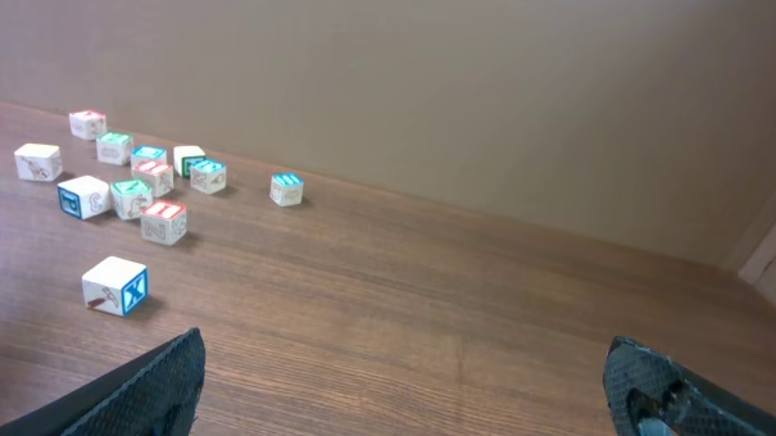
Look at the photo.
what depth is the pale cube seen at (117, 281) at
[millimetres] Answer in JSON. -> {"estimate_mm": 304}
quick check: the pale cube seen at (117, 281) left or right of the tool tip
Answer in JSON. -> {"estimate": "left"}
